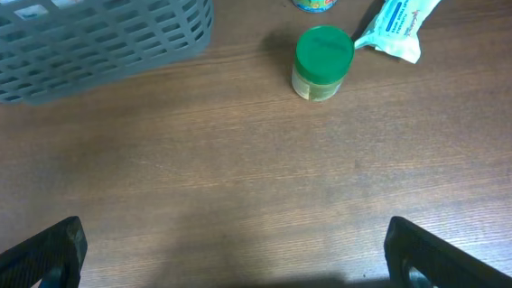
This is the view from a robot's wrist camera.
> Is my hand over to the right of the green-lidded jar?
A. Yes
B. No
B.
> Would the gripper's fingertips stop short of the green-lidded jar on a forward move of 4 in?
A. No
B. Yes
B.
